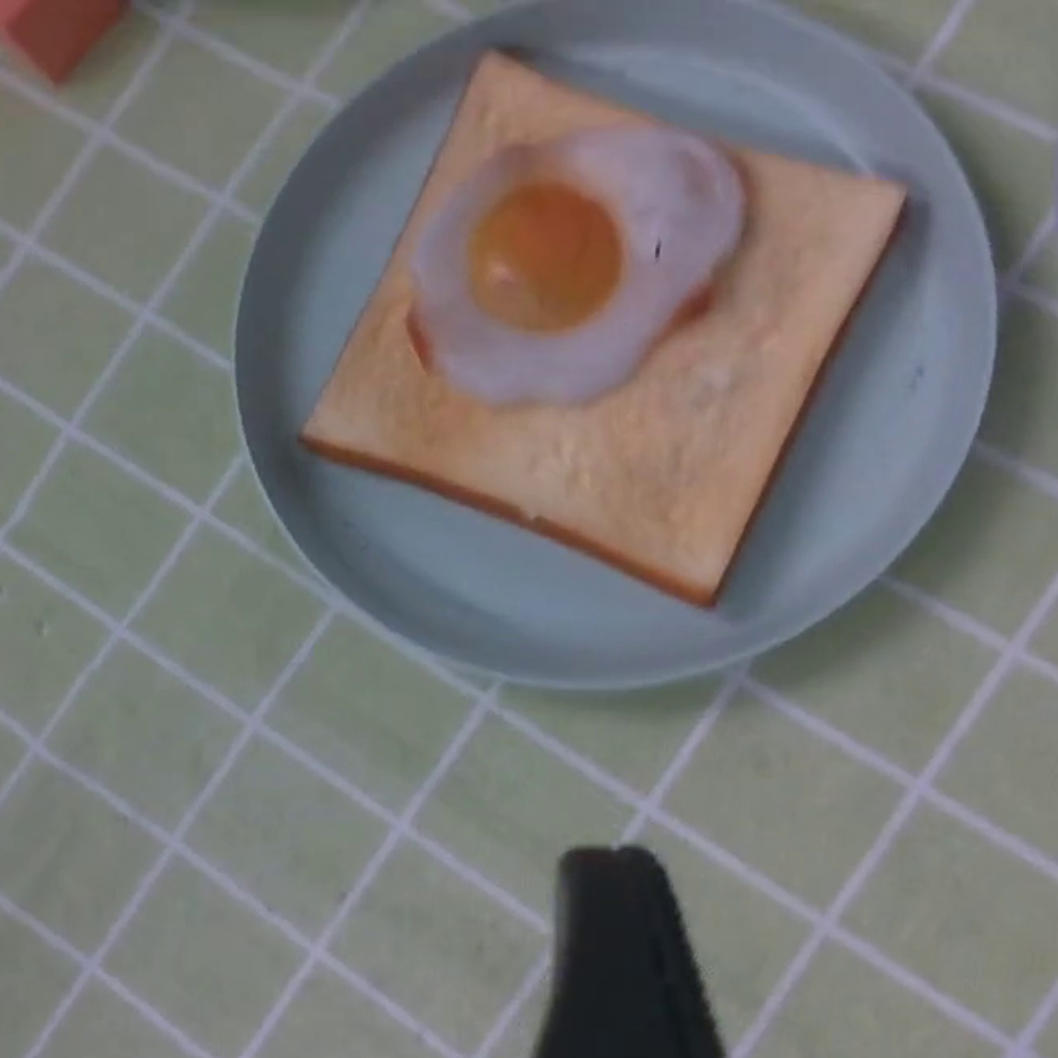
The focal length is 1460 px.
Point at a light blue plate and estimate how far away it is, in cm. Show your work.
Pixel: (496, 598)
Opposite edges: (235, 343), (994, 343)
Size in pixels = 994 - 235 = 759 px
Real size ~ 18.7 cm
Distance from the camera = focal length * real size / size in pixels = 1460 * 18.7 / 759 = 36.0 cm
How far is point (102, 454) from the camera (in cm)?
41.3
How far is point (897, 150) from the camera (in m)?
0.36
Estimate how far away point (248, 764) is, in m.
0.39
